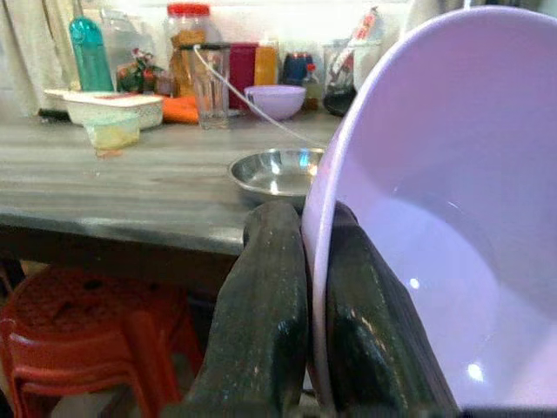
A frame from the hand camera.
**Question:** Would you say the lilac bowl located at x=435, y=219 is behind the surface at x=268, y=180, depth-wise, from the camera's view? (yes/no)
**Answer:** No

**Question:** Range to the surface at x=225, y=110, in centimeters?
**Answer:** Around 72.0 cm

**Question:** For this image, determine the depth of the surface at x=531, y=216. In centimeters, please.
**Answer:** Around 13.5 cm

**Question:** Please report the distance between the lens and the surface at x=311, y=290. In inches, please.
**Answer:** Around 2.6 in

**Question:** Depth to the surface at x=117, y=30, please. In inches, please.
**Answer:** Around 37.7 in

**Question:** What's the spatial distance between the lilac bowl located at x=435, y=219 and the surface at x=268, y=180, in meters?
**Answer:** Around 0.302 m

